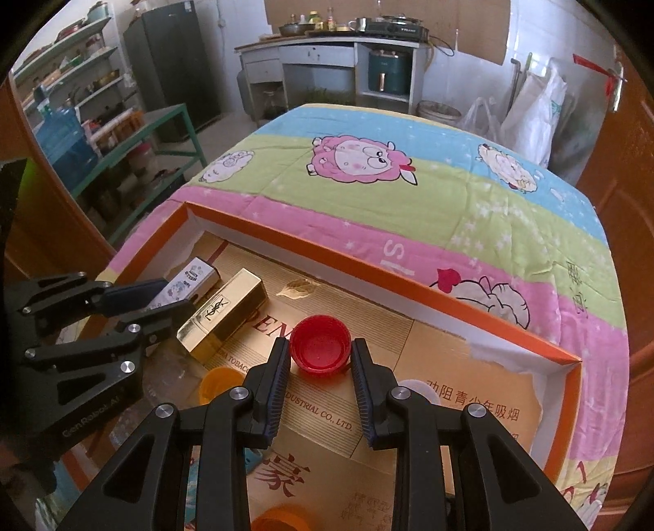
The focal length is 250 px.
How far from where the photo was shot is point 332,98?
4.675ft

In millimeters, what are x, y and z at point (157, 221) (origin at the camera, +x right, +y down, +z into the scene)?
(-169, -60, 214)

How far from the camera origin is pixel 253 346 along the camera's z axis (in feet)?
0.454

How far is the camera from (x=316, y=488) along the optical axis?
0.092 meters

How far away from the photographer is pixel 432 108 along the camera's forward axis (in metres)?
1.230

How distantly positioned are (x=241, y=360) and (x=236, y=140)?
2.027 meters

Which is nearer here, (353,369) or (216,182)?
(353,369)

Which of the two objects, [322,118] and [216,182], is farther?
[322,118]

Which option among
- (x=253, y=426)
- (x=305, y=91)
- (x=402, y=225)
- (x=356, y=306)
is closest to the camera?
(x=253, y=426)

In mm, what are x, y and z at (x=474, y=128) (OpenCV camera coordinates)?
(618, -618, 752)

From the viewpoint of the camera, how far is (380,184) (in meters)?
0.219

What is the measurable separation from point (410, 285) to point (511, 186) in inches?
8.88

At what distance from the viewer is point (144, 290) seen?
138 mm

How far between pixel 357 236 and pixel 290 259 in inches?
2.19

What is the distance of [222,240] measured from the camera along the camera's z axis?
190 millimetres

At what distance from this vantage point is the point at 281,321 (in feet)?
0.482

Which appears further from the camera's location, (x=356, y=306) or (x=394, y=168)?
(x=394, y=168)

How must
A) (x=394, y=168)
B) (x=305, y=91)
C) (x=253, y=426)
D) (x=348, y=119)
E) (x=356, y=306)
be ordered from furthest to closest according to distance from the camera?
(x=305, y=91) → (x=348, y=119) → (x=394, y=168) → (x=356, y=306) → (x=253, y=426)

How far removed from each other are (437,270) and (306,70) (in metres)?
1.871

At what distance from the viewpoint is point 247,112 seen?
5.902 ft

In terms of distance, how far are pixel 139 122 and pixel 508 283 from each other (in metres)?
1.559

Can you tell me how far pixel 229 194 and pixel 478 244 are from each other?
23.0 centimetres

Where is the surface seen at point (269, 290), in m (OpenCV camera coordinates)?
(-0.034, 0.007, 0.159)
